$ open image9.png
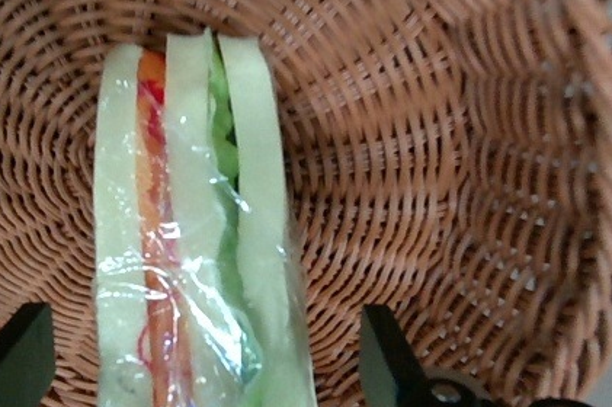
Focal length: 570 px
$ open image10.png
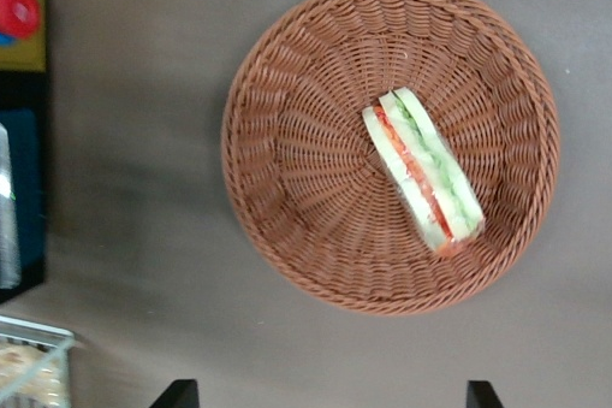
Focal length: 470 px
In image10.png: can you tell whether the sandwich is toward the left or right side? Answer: right
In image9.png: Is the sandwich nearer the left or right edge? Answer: left
